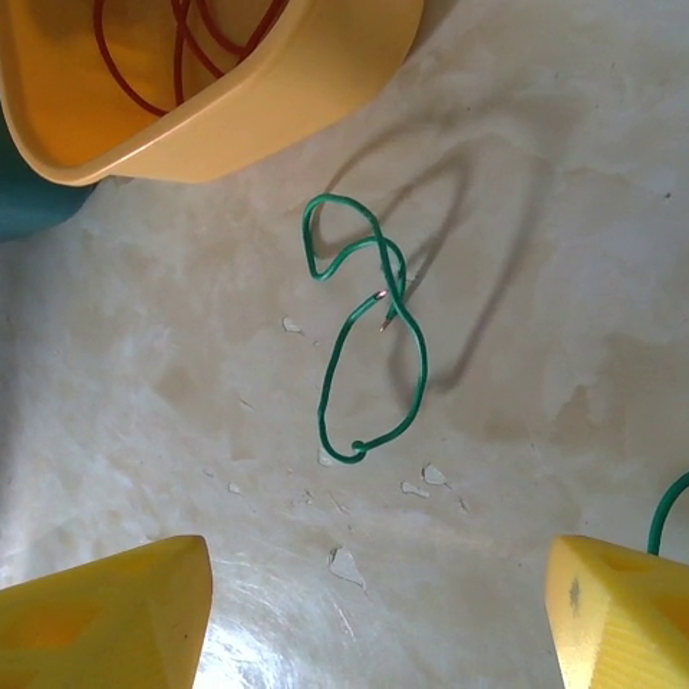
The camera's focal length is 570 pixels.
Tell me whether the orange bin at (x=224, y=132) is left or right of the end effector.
It's left for the orange bin at (x=224, y=132).
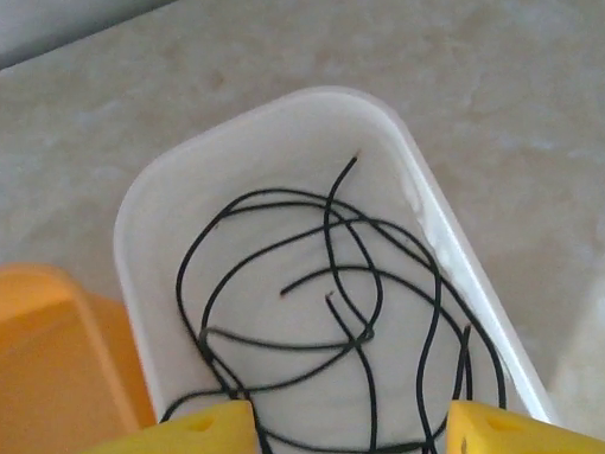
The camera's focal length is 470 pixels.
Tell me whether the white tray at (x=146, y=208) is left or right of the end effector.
It's left for the white tray at (x=146, y=208).
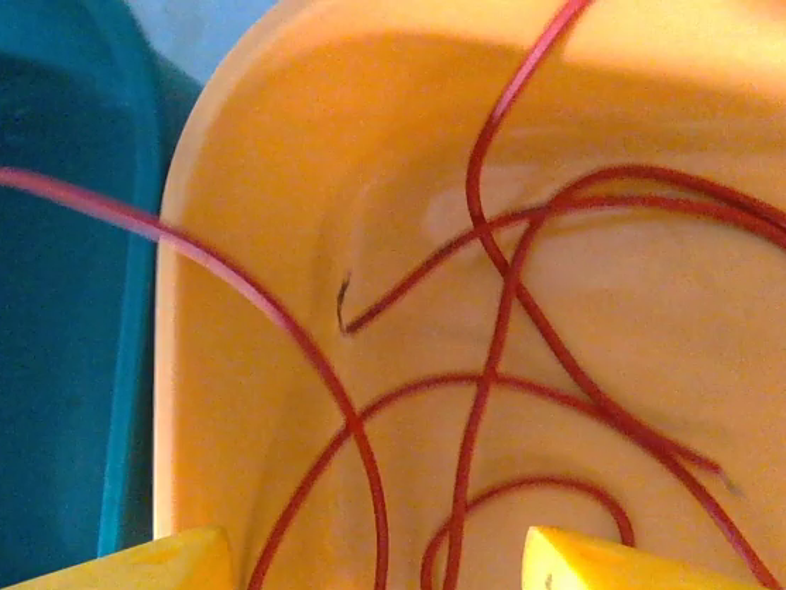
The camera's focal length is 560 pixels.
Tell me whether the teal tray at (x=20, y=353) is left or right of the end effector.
It's left for the teal tray at (x=20, y=353).
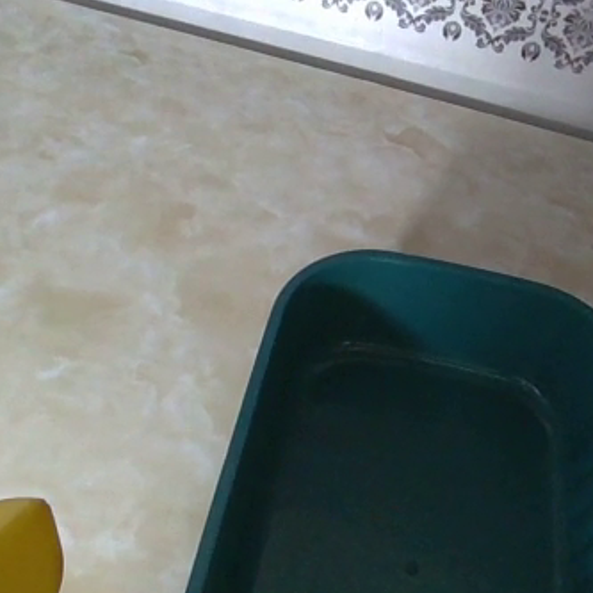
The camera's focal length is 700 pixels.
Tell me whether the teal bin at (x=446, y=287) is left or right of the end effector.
It's right for the teal bin at (x=446, y=287).
